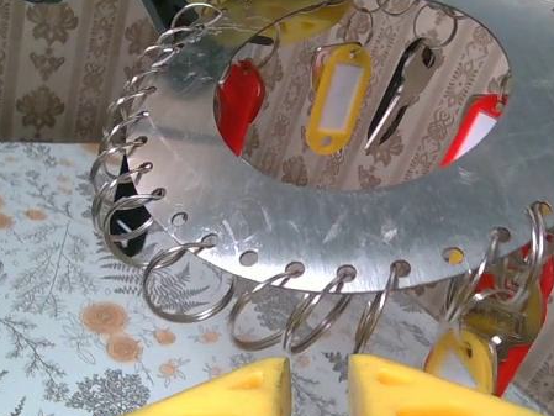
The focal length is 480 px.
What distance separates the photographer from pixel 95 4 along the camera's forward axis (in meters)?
0.73

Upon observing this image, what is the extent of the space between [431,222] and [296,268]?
0.102ft

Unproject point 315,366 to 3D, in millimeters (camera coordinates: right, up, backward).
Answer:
(39, -158, -485)

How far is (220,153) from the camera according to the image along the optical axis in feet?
0.43

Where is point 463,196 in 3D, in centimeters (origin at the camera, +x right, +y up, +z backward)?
(4.2, 0.2, -10.5)

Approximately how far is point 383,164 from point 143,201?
0.62 m

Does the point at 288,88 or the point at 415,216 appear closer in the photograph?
the point at 415,216

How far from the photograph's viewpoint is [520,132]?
112 millimetres

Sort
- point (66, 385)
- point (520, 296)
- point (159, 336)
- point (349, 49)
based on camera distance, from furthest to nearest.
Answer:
point (159, 336), point (66, 385), point (349, 49), point (520, 296)

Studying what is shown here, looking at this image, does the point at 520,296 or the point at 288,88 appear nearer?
the point at 520,296

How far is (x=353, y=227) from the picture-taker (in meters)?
0.11

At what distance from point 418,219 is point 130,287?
443mm

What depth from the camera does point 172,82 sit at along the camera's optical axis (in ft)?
0.51

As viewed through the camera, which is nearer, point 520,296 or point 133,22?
point 520,296

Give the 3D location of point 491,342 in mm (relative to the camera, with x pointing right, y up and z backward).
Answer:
(50, -31, -109)

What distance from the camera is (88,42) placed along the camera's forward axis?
2.461 ft

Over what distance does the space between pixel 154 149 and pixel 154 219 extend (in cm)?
2.4

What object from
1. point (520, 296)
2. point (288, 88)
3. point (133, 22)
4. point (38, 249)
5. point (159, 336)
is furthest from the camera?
point (288, 88)

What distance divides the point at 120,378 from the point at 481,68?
53.9 cm

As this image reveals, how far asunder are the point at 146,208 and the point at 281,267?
42 millimetres

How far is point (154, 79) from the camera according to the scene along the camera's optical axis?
0.16 metres

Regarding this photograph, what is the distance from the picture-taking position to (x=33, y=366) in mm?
391

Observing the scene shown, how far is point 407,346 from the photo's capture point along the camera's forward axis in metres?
0.56
